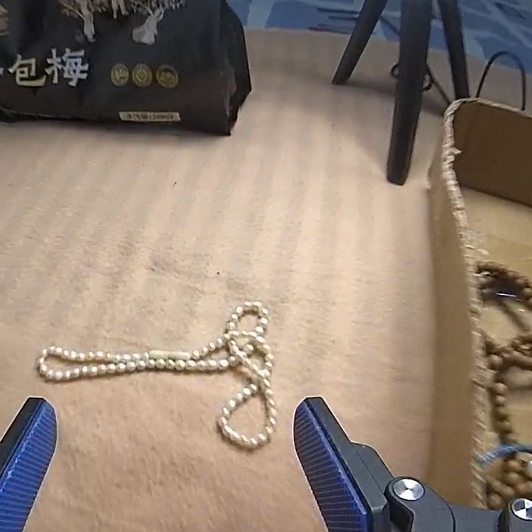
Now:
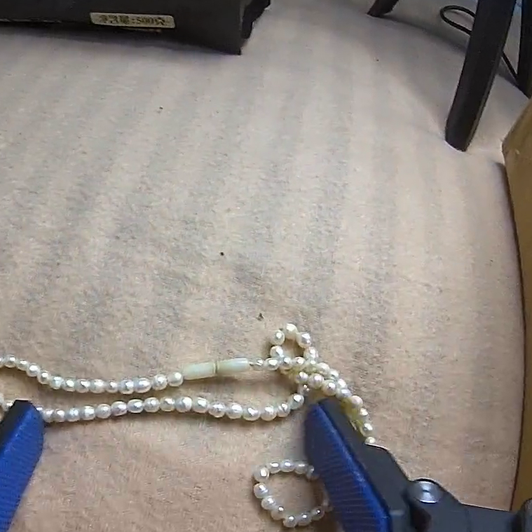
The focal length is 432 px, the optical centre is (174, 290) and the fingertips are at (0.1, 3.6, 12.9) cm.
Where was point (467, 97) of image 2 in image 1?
[397, 144]
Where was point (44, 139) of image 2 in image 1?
[98, 209]
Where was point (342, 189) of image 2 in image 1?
[298, 225]
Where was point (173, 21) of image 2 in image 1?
[179, 116]
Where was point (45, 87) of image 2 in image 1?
[93, 171]
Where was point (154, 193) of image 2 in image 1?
[173, 240]
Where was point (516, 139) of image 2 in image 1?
[433, 171]
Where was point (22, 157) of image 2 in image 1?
[84, 221]
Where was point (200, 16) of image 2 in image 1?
[197, 111]
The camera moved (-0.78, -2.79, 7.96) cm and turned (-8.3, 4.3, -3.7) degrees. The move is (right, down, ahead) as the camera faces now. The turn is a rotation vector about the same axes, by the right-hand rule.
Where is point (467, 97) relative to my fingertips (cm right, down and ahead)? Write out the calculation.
Match in image 1: (397, 144)
Lens distortion: too large to triangulate
Estimated depth ≈ 15.7 cm
Right of the camera ≈ 14.1 cm
Down from the camera ≈ -9.3 cm
From the fingertips = (right, down, depth) - fingertips = (14.1, -9.3, 15.7) - (0.1, 3.6, 12.9) = (14.0, -12.9, 2.8) cm
Would closing now pinch that exact spot? no
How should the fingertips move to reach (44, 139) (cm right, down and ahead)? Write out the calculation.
Match in image 1: (98, 209)
Lens distortion: too large to triangulate
Estimated depth ≈ 16.6 cm
Right of the camera ≈ -5.4 cm
Down from the camera ≈ -6.3 cm
From the fingertips = (right, down, depth) - fingertips = (-5.4, -6.3, 16.6) - (0.1, 3.6, 12.9) = (-5.5, -9.9, 3.7) cm
Would closing now pinch that exact spot? no
